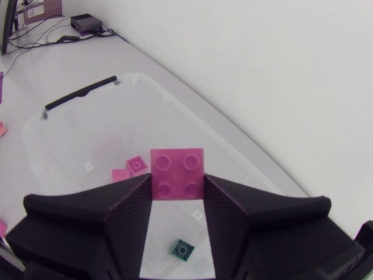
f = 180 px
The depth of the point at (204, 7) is 14.6 inches.
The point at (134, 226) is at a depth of 2.6 inches.
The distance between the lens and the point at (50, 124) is 6.9 inches.
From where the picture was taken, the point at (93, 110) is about 8.6 inches away.
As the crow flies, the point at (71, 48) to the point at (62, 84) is 10.5 inches.
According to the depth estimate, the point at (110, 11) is 24.9 inches from the camera.
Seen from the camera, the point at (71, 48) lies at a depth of 21.6 inches.
